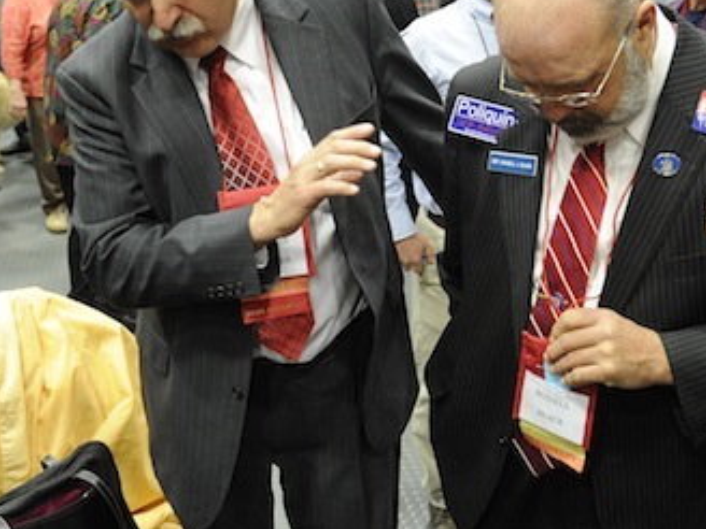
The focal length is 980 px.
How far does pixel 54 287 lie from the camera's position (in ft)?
15.8

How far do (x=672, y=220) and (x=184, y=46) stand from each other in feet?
2.68

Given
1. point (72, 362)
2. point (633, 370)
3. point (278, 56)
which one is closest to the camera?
point (633, 370)

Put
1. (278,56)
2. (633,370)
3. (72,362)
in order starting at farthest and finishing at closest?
1. (72,362)
2. (278,56)
3. (633,370)

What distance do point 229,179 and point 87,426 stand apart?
84 cm

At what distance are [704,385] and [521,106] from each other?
531 mm

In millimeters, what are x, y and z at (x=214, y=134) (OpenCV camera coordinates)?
(-236, -219, 1680)

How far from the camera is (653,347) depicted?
145 cm

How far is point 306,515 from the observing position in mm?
1929

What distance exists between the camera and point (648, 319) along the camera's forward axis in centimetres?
150

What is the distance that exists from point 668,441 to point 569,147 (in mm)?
495

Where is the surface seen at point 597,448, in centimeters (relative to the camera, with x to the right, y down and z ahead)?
(40, 30, 159)

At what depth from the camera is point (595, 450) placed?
5.21ft

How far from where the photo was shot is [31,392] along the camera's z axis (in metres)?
2.15

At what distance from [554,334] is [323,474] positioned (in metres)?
0.60

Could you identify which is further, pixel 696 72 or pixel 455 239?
pixel 455 239

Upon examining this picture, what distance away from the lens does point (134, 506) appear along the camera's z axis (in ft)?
7.31

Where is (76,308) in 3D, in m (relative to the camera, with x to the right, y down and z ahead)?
(-0.63, 0.10, 2.23)

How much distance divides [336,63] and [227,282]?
0.46 meters

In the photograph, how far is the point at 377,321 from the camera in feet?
5.85

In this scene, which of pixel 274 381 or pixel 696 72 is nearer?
pixel 696 72

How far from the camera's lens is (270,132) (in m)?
1.72
